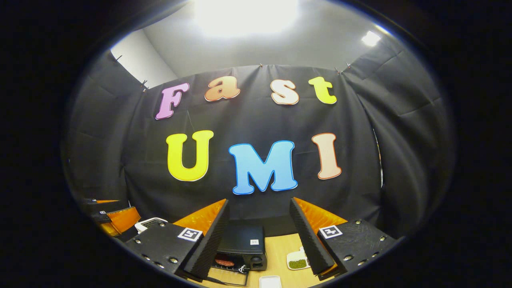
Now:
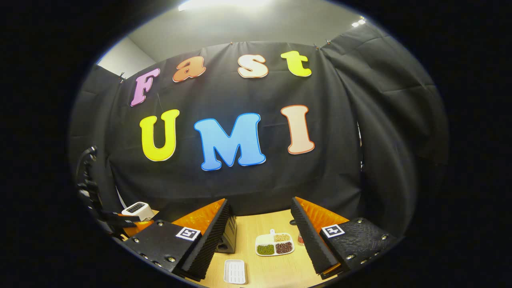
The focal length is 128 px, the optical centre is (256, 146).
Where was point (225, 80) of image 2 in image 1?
[259, 104]
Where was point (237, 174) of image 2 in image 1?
[269, 199]
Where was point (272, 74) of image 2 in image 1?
[302, 101]
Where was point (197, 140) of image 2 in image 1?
[231, 164]
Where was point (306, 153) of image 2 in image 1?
[334, 178]
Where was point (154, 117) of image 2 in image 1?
[184, 136]
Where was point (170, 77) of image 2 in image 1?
[201, 95]
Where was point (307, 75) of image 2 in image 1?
[333, 102]
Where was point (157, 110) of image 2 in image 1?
[187, 128]
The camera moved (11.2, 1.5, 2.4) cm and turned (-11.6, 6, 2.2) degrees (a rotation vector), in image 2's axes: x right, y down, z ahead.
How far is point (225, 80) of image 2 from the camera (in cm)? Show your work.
Same point in image 1: (259, 104)
Lens distortion: too large to triangulate
Depth by eye ≈ 62.0 cm
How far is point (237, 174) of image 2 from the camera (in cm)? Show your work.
Same point in image 1: (269, 199)
Lens distortion: too large to triangulate
Depth by eye ≈ 65.2 cm
